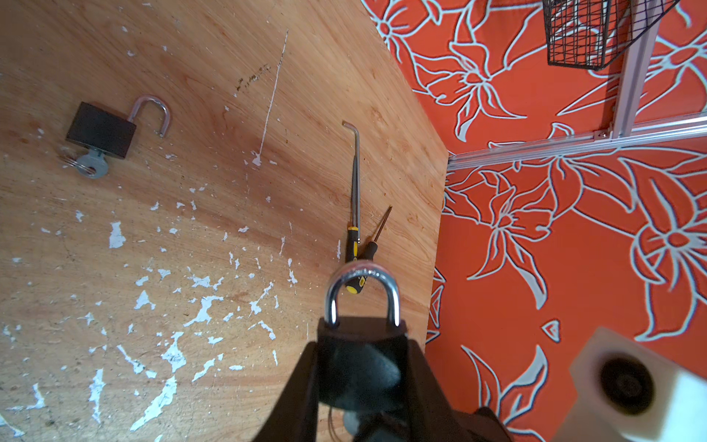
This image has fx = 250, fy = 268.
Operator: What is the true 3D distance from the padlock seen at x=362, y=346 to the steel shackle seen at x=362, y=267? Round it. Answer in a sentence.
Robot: The distance is about 1 inch.
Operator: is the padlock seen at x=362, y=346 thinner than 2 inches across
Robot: Yes
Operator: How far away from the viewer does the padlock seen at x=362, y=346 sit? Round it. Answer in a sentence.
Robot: Its depth is about 3 inches.
